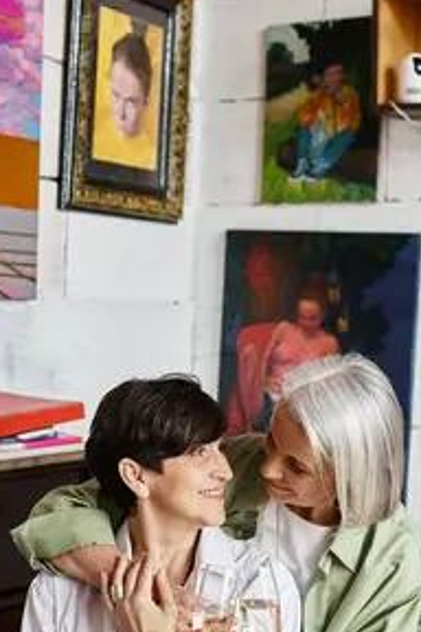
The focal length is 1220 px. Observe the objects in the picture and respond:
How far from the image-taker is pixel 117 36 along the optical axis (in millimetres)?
3686

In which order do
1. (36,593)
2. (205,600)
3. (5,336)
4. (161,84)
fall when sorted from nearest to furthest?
(205,600), (36,593), (5,336), (161,84)

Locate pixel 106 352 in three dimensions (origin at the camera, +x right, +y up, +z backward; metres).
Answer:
(-0.32, -0.11, -3.71)

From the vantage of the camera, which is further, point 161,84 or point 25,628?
point 161,84

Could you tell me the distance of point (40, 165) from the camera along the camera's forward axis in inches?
134

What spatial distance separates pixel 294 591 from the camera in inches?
82.9

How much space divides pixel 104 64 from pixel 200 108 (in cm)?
56

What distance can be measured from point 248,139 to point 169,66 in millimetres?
345

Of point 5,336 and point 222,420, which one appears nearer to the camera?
point 222,420

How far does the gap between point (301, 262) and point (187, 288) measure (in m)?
0.45

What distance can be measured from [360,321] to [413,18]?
36.3 inches

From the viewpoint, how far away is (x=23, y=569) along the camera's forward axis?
107 inches

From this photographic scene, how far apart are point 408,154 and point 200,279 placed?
33.0 inches

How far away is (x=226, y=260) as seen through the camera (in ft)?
13.2

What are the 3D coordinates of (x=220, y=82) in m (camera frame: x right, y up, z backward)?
(0.03, 0.78, -4.07)

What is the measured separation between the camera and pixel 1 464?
110 inches

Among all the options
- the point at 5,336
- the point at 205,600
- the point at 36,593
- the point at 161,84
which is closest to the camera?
the point at 205,600

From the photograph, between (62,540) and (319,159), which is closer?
(62,540)

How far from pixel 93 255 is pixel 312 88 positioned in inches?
34.5

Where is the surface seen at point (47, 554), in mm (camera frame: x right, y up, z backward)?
(-282, -411, -2111)

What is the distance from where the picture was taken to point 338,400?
2.17 metres

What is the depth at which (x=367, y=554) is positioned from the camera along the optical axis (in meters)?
2.21

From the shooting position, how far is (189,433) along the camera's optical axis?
81.5 inches
